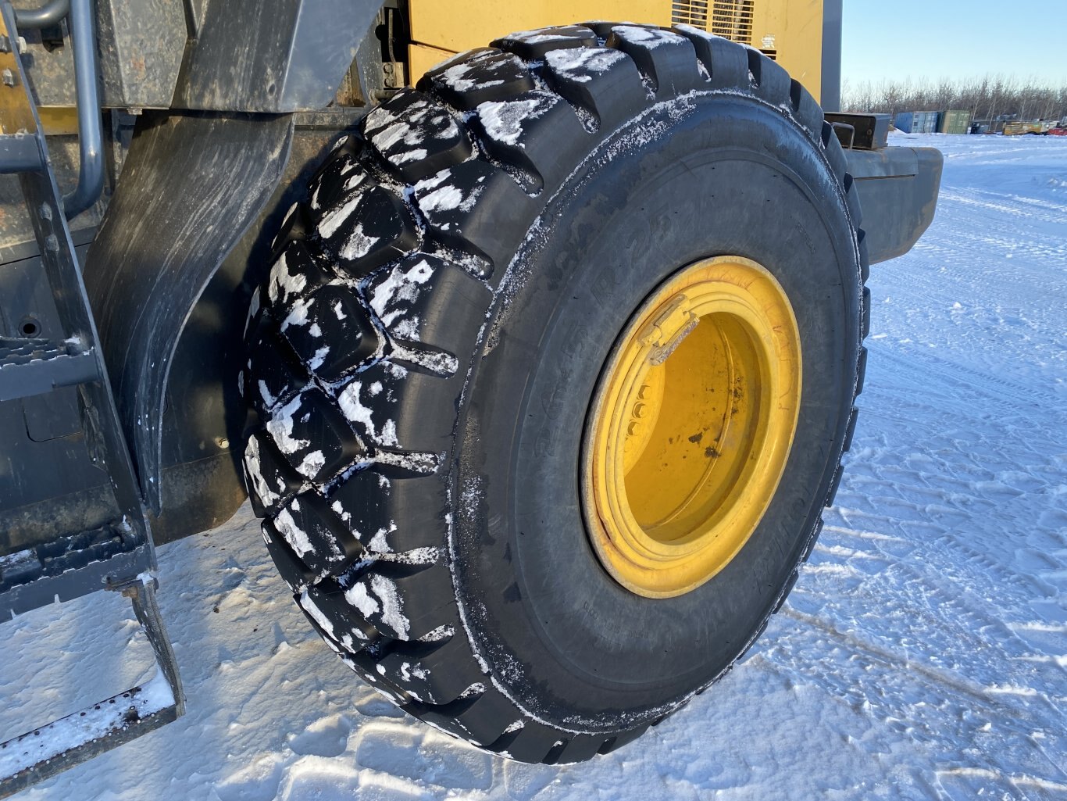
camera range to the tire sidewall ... 2.16 meters
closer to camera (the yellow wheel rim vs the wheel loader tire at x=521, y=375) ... the wheel loader tire
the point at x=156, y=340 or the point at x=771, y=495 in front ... the point at x=156, y=340
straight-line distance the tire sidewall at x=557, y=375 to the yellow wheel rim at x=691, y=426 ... 0.86 meters
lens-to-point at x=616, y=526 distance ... 2.39 meters
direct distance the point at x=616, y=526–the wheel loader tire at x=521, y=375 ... 0.47 meters
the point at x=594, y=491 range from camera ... 2.32 meters
